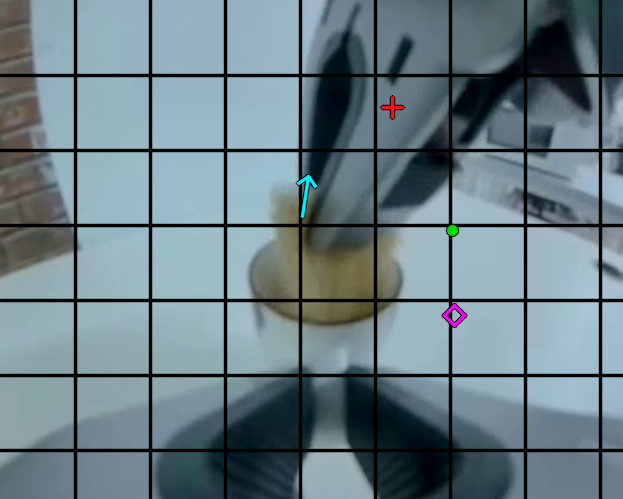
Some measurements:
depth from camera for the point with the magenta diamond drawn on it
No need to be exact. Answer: 238 mm
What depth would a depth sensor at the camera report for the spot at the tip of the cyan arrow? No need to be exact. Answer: 133 mm
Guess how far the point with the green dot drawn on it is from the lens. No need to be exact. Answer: 378 mm
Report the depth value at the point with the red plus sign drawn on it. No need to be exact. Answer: 74 mm
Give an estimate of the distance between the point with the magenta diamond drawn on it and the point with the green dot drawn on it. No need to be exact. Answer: 184 mm
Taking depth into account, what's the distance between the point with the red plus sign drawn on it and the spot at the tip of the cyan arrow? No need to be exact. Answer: 65 mm
